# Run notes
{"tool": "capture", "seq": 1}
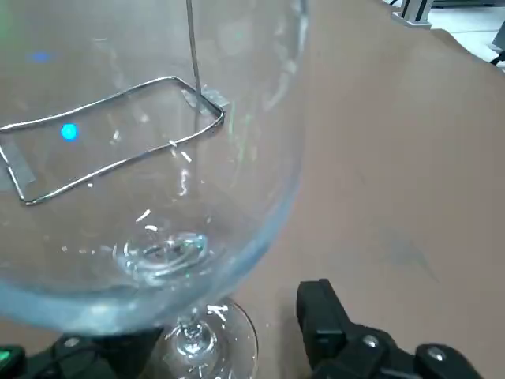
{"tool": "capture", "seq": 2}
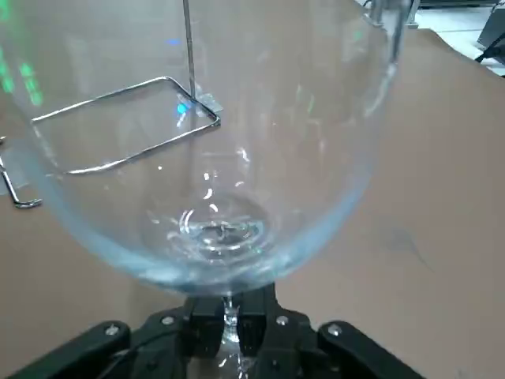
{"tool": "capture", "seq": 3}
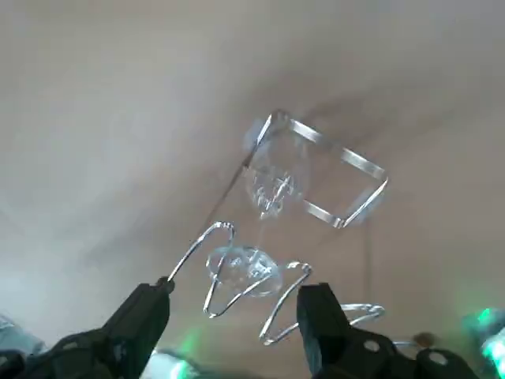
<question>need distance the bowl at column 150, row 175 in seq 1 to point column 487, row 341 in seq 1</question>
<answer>It's about 0.260 meters.</answer>
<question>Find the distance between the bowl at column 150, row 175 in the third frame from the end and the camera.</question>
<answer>Looks like 0.262 meters.</answer>
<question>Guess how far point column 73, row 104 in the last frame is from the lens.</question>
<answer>Depth: 0.517 meters.</answer>
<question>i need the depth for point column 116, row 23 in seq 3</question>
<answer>Looks like 0.415 meters.</answer>
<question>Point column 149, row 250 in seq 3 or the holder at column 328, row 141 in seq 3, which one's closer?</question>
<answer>The holder at column 328, row 141 in seq 3.</answer>
